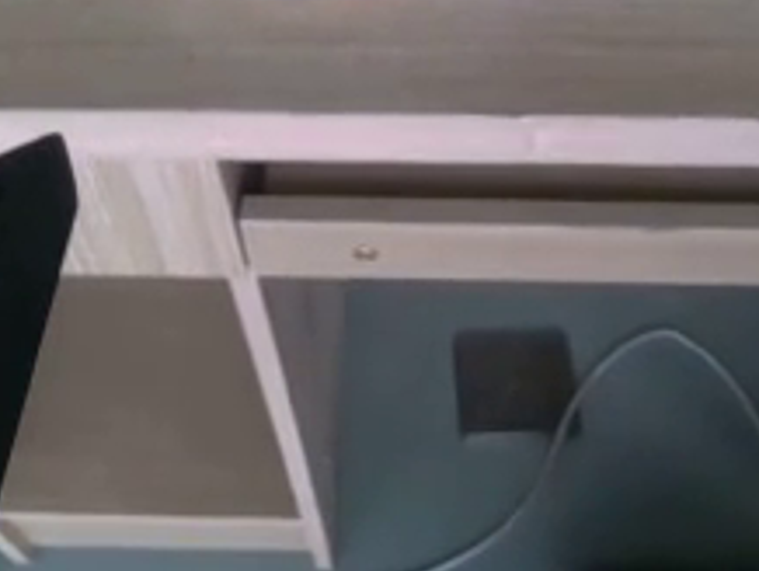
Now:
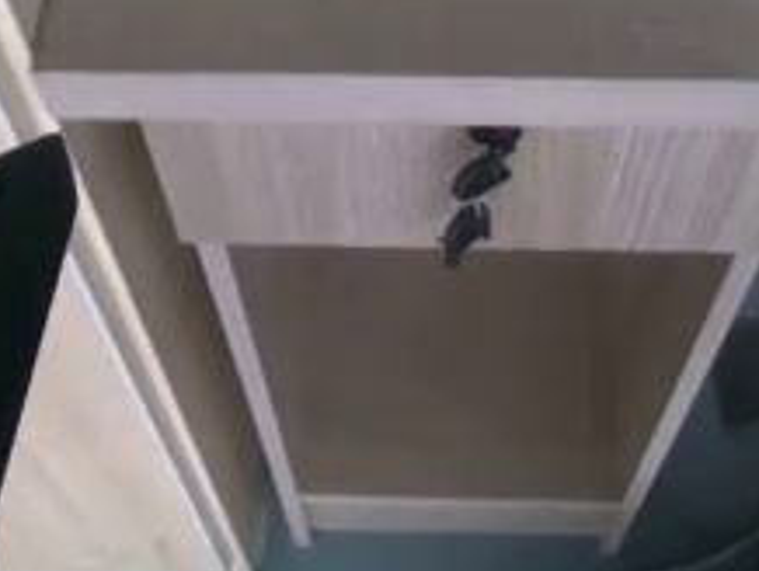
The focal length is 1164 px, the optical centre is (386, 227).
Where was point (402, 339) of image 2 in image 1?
[112, 353]
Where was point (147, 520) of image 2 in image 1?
out of view
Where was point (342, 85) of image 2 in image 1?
out of view
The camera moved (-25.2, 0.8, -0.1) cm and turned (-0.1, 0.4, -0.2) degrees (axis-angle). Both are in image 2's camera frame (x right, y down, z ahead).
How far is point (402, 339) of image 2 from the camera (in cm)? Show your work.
Same point in image 1: (112, 353)
Lens distortion: small
Without the rotation = (112, 353) rotated by (0.1, -0.4, 0.2) degrees = (103, 350)
Parallax in x = 103 - 402 = -299 px
Pixels from centre = 103 - 386 = -283 px
Depth = (focal length × move right - pixels from centre × move ahead) / parallax = (1164 × (-25.2) - (-283) × (-0.1)) / (-299) = (-29332.8 - 28.3) / (-299) = -29361.1 / (-299) = 98.2 cm
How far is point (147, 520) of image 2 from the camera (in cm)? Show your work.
Same point in image 1: out of view, so can't triangulate
Estimated depth ≈ 79.9 cm
